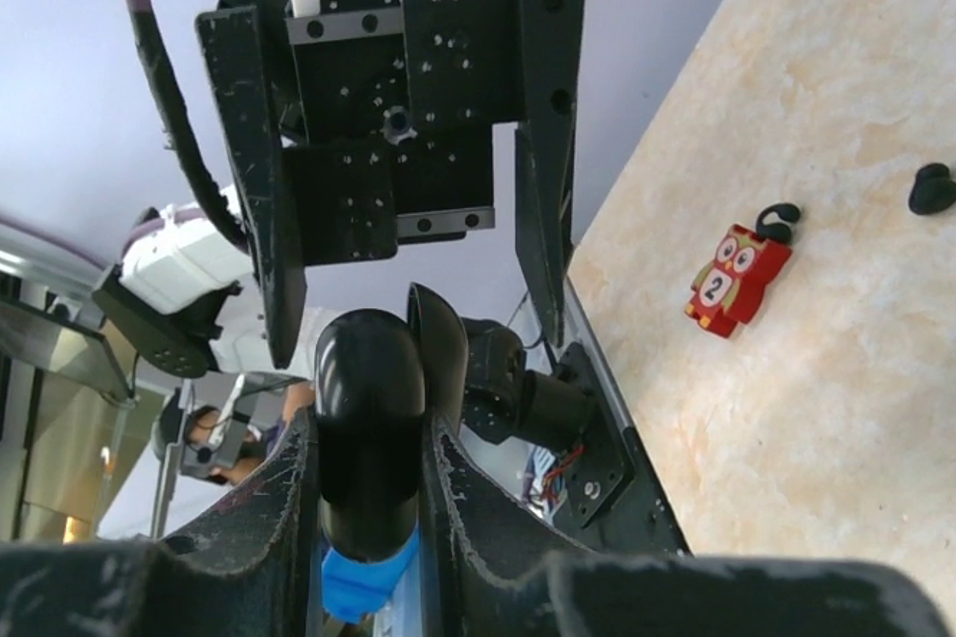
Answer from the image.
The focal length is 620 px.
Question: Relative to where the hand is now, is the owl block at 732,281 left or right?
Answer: Right

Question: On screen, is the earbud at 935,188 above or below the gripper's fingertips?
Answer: Above

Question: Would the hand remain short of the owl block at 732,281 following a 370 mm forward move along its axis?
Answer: No

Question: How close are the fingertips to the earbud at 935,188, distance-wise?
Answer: Approx. 31.7 cm

